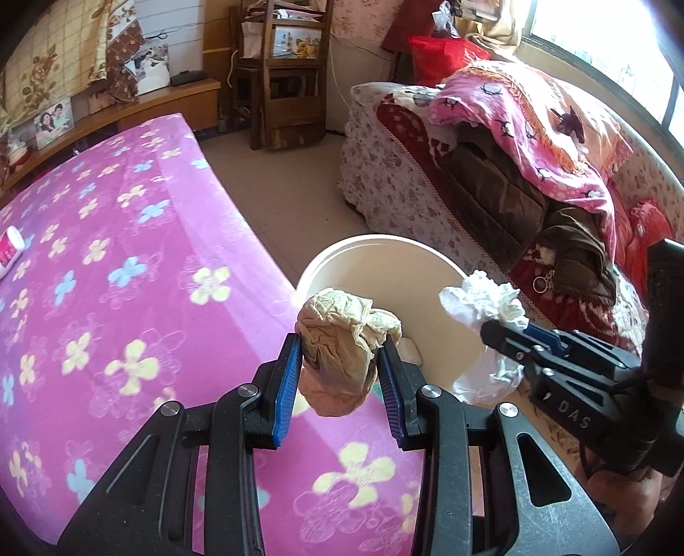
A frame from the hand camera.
1. Need depth of pixel <305, 425> from the camera.
15 centimetres.
2. Is the wooden chair at pixel <281, 72> set back farther from the camera than the crumpled beige tissue wad at pixel <342, 342>? Answer yes or no.
Yes.
3. Let me know the depth of the white tissue at pixel <483, 299>.
16 centimetres.
4. Which sits further from the lens, pixel <425, 60> or the white bin at pixel <427, 282>?
Pixel <425, 60>.
5. does the camera sit more than 70 centimetres from pixel <429, 357>
Answer yes or no.
No.
